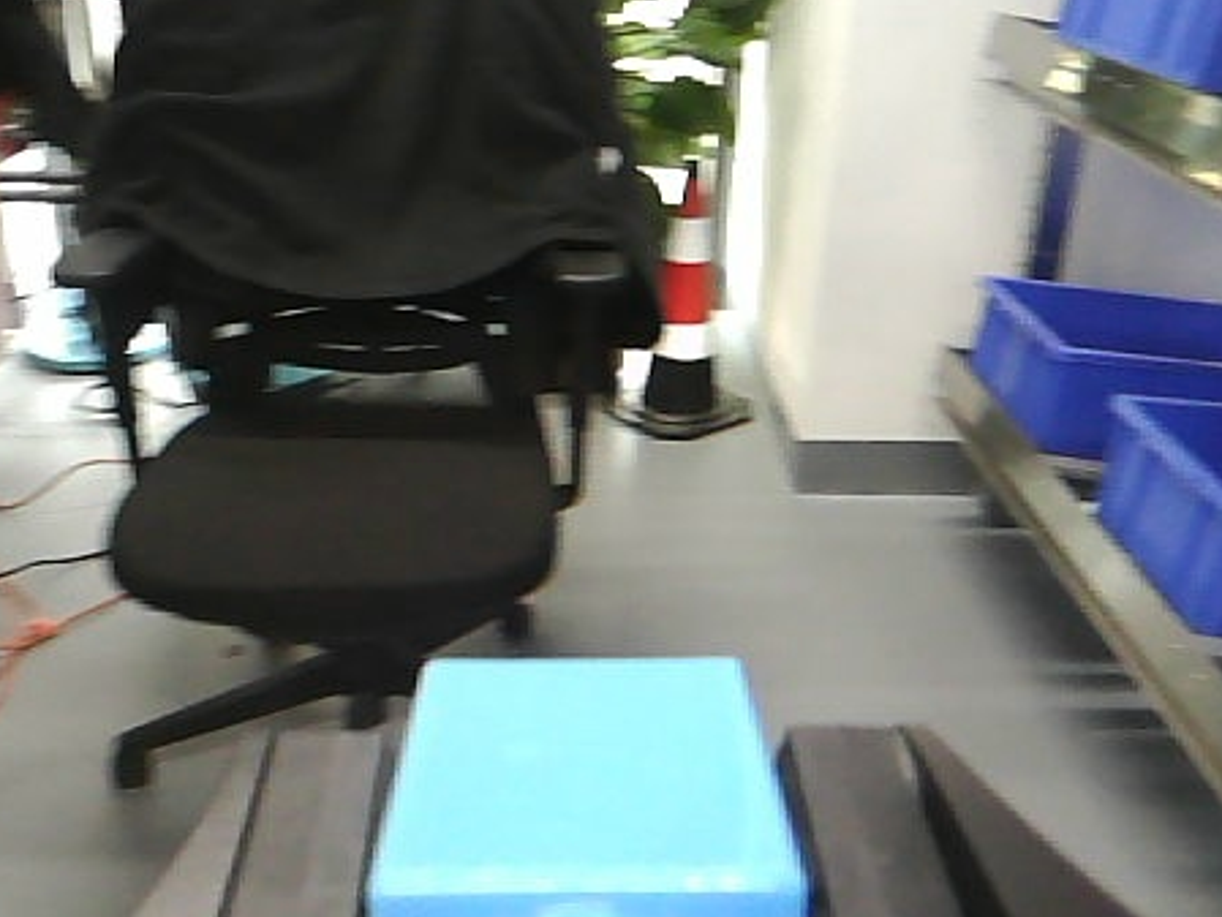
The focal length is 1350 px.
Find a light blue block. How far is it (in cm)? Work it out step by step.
Position in the image: (589, 893)
Edges: (371, 908), (804, 908)
Span in pixels = 804 - 371 = 433 px
Physical span ~ 2.9 cm
Depth = focal length * physical span / span in pixels = 1350 * 2.9 / 433 = 9.0 cm
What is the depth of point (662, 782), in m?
0.100
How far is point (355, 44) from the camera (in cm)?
159.9
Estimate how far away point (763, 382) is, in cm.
272.4
